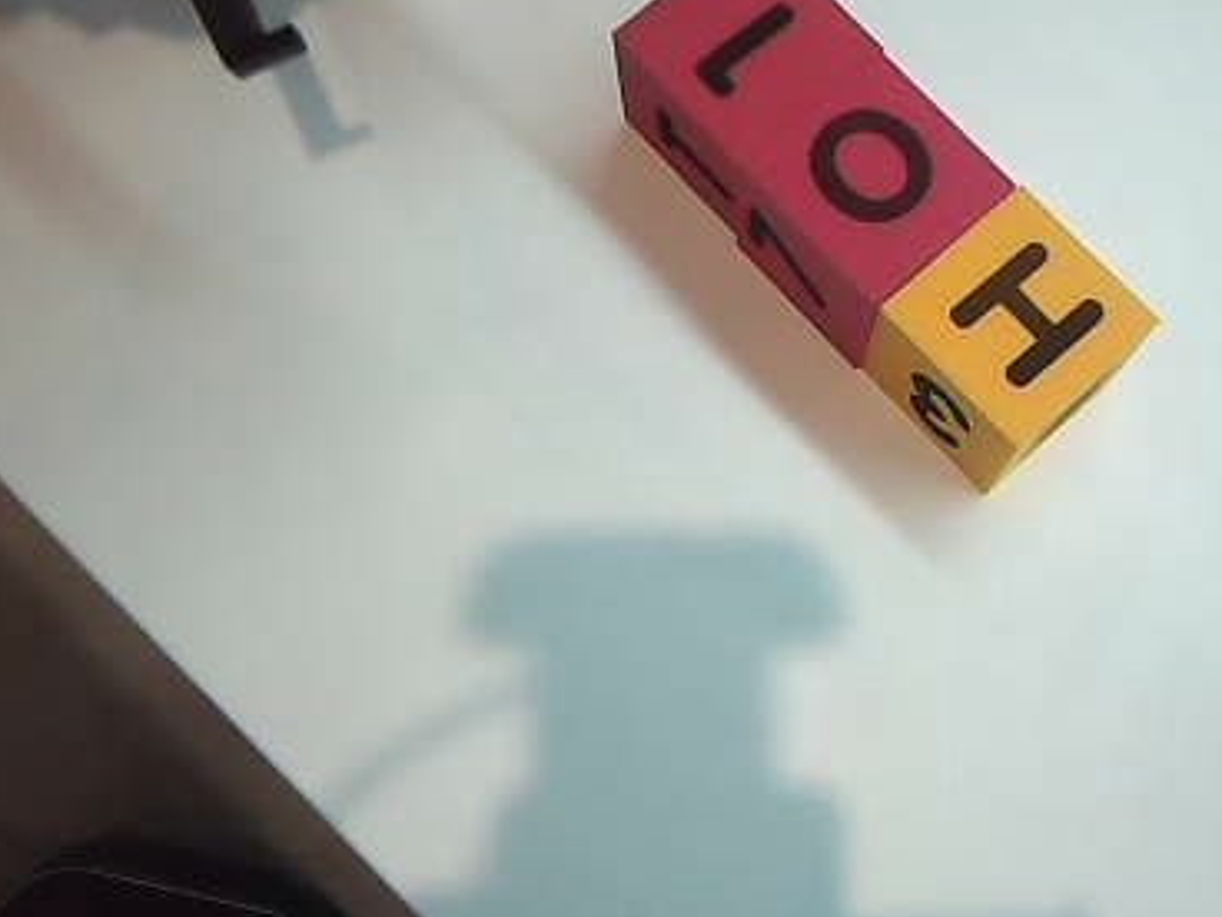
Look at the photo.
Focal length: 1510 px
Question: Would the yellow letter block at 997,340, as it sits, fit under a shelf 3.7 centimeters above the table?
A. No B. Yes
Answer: A

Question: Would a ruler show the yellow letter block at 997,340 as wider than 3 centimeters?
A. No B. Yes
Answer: B

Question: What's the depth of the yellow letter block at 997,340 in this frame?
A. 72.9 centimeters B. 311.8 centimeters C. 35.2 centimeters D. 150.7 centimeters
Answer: C

